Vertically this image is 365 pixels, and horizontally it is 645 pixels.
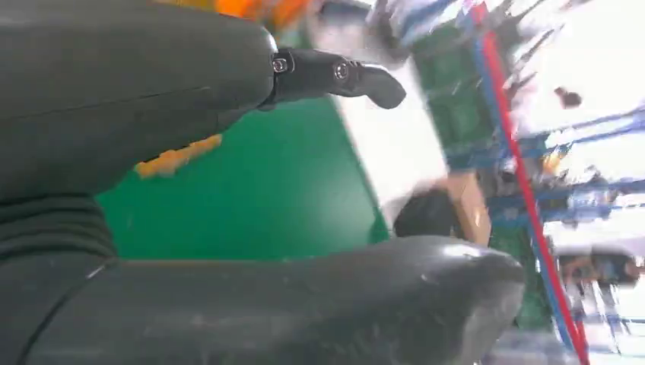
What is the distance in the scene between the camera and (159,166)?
1.289ft

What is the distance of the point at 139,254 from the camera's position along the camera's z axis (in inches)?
13.89

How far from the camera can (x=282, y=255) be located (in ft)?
1.70

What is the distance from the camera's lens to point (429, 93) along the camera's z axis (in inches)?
97.97
